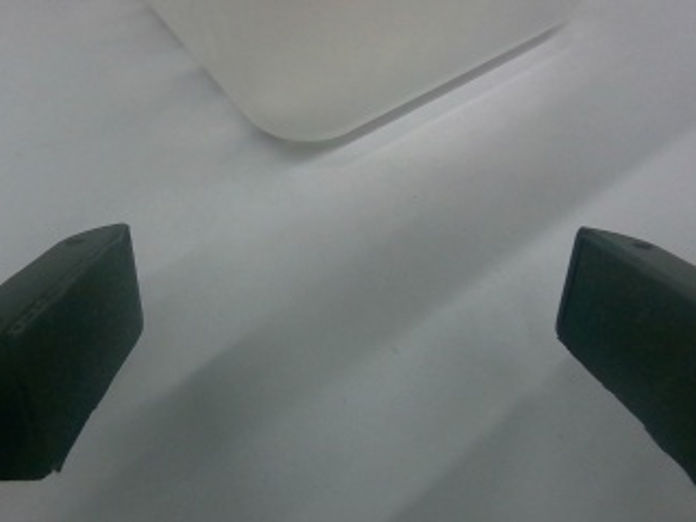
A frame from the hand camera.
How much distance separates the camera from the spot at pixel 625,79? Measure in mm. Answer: 168
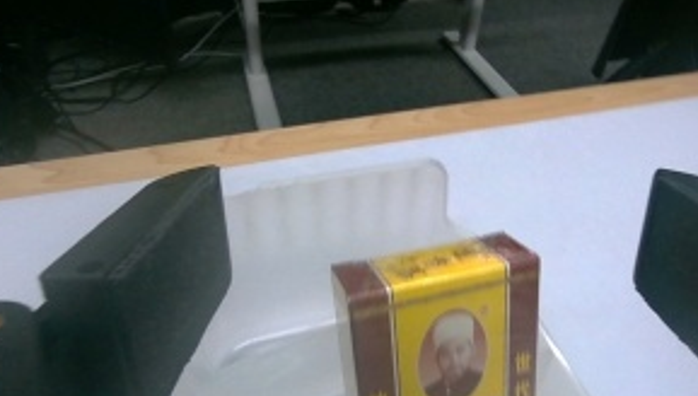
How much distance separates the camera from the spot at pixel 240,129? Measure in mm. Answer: 1547
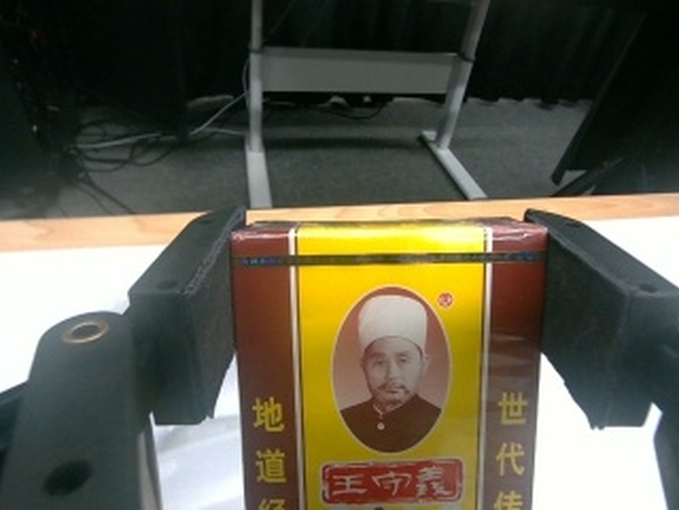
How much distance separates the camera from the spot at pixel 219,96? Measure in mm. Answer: 1973
